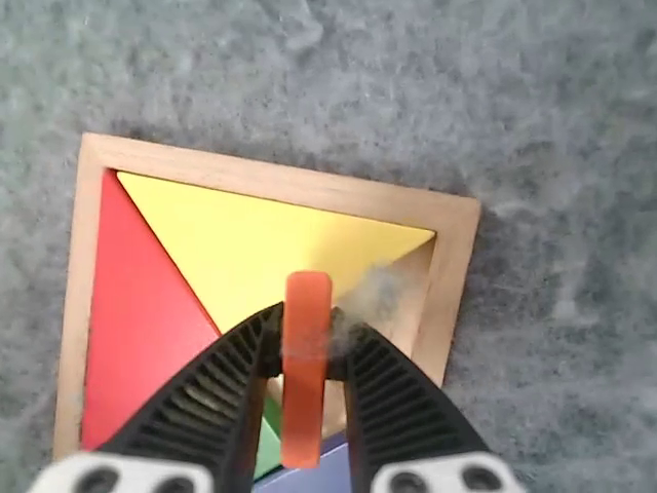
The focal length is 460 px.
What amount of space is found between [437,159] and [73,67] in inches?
4.81

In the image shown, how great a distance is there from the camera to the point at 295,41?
0.136 m

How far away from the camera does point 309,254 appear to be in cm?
13.3

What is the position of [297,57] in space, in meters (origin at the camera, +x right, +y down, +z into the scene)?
(-0.013, -0.056, 0.137)

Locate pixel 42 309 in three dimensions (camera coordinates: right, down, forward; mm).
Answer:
(-105, 22, 164)

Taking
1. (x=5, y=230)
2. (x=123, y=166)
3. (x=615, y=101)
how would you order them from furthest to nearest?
(x=5, y=230) > (x=123, y=166) > (x=615, y=101)

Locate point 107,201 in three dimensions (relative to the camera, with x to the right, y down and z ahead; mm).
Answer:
(-72, -14, 144)

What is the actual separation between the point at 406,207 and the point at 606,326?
6.3cm

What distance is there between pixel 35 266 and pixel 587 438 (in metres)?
0.186

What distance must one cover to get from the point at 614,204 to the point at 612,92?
0.095ft

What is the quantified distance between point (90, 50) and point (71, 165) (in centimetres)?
3.9

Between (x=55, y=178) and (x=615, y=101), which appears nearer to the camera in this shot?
(x=615, y=101)

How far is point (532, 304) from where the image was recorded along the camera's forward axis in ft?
0.425

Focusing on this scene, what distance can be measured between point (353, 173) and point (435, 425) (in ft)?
0.249

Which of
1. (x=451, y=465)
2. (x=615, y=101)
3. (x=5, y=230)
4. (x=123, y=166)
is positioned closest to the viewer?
(x=451, y=465)

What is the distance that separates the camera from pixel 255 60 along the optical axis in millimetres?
139

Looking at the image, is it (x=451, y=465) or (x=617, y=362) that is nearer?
(x=451, y=465)

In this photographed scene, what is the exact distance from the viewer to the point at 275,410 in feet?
0.471

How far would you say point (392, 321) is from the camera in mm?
135

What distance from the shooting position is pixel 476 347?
0.134 meters

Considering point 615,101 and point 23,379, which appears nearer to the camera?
point 615,101

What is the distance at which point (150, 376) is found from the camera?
0.147 meters

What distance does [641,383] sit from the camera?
12.6 centimetres
